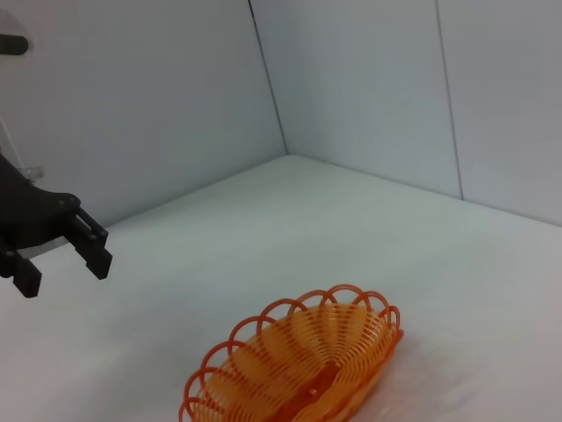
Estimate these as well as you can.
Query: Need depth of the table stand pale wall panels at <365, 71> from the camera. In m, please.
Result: 0.762 m.
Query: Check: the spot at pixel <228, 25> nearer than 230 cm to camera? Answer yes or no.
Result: Yes.
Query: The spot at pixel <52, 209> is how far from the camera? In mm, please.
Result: 455 mm.
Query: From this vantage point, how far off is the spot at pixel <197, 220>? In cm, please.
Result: 86.2 cm.
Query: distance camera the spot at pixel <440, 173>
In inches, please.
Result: 28.0 in.
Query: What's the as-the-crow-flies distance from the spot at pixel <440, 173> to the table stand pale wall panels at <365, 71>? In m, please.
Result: 0.163 m.
